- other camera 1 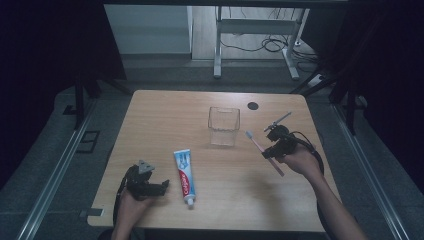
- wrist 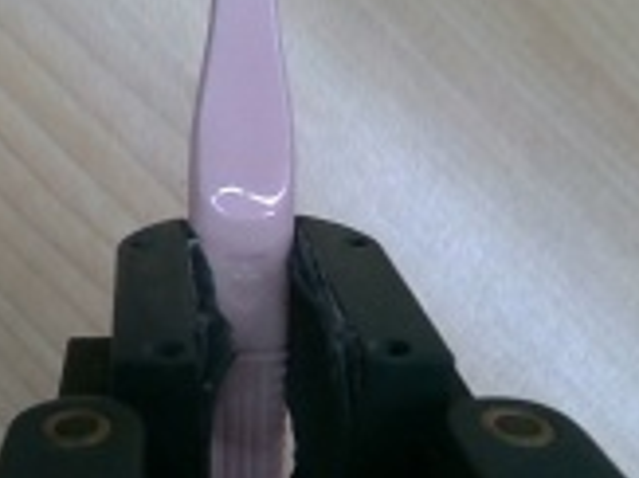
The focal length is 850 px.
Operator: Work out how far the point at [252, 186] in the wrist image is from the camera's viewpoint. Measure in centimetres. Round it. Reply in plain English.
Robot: Along the camera's viewing axis, the point at [252, 186] in the wrist image is 10 cm out.
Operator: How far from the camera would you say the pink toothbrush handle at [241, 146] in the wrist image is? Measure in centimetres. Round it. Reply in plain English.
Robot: Measured from the camera, the pink toothbrush handle at [241, 146] in the wrist image is 10 cm away.
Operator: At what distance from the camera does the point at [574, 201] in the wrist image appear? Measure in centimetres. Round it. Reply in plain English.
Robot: The range from the camera to the point at [574, 201] in the wrist image is 21 cm.
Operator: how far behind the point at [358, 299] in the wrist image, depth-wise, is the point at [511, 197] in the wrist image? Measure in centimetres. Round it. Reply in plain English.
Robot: The depth of the point at [511, 197] in the wrist image exceeds that of the point at [358, 299] in the wrist image by 12 cm.
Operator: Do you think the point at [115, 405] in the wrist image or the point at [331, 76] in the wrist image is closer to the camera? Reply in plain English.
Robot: Between the point at [115, 405] in the wrist image and the point at [331, 76] in the wrist image, the one closer to the camera is the point at [115, 405] in the wrist image.
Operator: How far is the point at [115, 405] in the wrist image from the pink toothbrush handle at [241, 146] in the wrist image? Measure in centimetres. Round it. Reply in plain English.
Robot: The straight-line distance between the point at [115, 405] in the wrist image and the pink toothbrush handle at [241, 146] in the wrist image is 4 cm.
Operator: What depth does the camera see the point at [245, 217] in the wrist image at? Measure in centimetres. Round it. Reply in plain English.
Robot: The distance from the camera to the point at [245, 217] in the wrist image is 10 cm.
